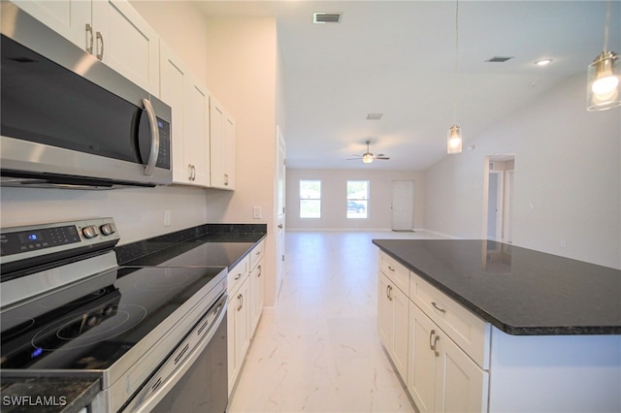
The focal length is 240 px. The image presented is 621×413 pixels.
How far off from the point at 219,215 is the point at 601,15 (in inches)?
189

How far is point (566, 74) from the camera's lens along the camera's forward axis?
13.8 ft

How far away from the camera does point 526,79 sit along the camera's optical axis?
4.37 meters

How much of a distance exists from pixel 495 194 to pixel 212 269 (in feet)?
29.3

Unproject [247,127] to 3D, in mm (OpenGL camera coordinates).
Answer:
(-698, 882, -2727)

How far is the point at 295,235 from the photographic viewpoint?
845cm

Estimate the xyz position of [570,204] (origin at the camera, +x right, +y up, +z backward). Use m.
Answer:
(4.56, 0.04, -4.30)

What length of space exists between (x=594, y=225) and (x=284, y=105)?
17.9 ft

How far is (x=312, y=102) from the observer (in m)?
4.95

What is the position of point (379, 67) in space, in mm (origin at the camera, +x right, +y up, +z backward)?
(1077, 2161, -3793)

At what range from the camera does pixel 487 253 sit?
178cm

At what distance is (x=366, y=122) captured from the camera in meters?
5.82

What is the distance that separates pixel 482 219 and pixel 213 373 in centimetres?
731

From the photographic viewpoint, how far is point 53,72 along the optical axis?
2.39ft

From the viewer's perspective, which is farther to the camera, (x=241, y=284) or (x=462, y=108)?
(x=462, y=108)

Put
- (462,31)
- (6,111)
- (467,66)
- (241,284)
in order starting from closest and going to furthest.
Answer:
(6,111)
(241,284)
(462,31)
(467,66)

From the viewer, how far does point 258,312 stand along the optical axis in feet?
7.80

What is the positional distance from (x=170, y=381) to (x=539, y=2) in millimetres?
4269

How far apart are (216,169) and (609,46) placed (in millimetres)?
5340

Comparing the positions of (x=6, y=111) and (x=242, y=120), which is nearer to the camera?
(x=6, y=111)

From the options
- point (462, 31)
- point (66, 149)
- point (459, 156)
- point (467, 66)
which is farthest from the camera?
point (459, 156)

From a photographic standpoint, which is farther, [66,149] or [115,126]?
[115,126]

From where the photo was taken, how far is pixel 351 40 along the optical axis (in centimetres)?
307
